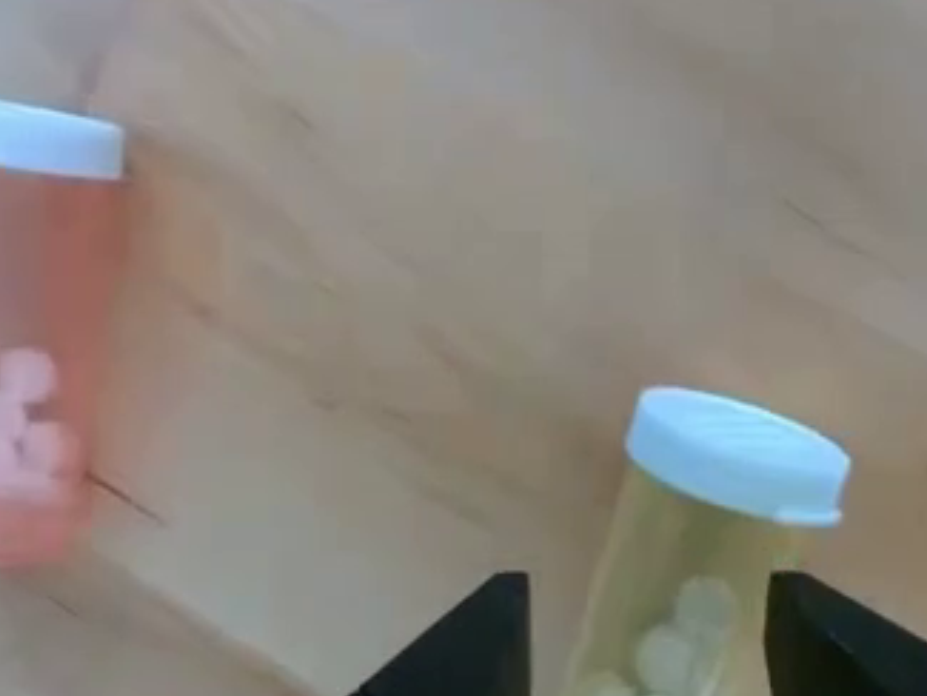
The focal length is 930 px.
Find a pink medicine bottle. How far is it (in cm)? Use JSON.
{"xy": [12, 169], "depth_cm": 11.4}
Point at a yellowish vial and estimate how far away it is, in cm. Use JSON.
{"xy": [737, 474], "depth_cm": 11.4}
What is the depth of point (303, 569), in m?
0.14
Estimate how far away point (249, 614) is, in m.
0.14
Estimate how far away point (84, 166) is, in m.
0.12
